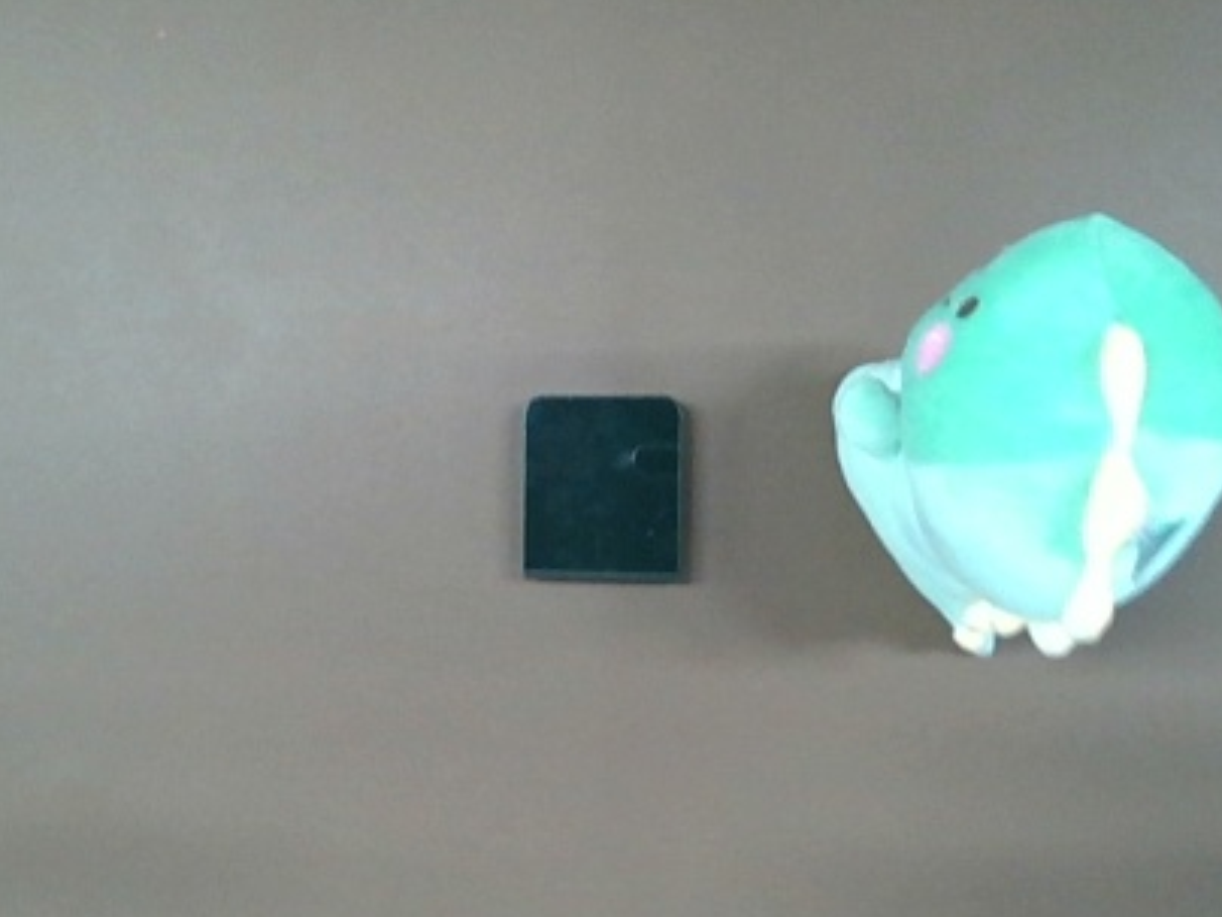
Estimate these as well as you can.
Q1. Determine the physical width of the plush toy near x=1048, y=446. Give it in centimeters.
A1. 10.7cm

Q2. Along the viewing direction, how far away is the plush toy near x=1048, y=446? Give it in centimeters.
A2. 34.6cm

